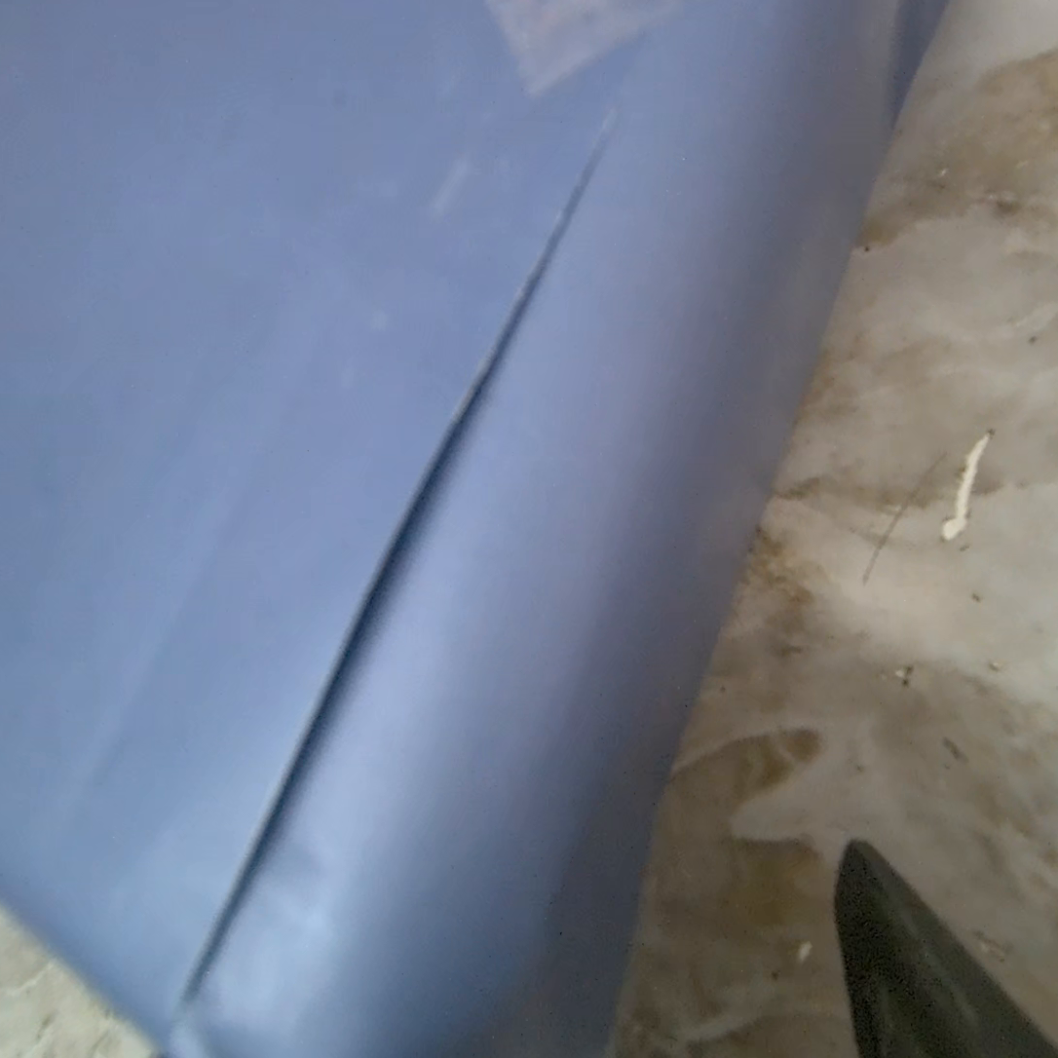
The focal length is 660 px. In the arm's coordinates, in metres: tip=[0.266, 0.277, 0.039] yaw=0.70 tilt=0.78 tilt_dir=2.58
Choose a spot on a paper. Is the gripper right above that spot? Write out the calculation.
Paper: pixel (193, 432)
Going straight down, the gripper lands at: (639, 844)
Offset right in the picture ≈ -0.017 m
Offset up in the picture ≈ 0.045 m
Picture right, in the arm's axes = (cos(yaw), sin(yaw)) = (cos(0.70), sin(0.70)) = (0.765, 0.644)
Picture up, in the arm's axes = (-sin(yaw), cos(yaw)) = (-0.644, 0.765)
Move = offset right * picture right + offset up * picture up = -0.017 * (0.765, 0.644) + 0.045 * (-0.644, 0.765) = (-0.042, 0.023) m
Goal = tip + move = (0.266, 0.277) + (-0.042, 0.023) = (0.224, 0.300) m
Distance to move = sqrt((-0.042)^2 + 0.023^2) = 0.048 m
Lined up (within 0.02 m)? 0.048 >= 0.02, so no
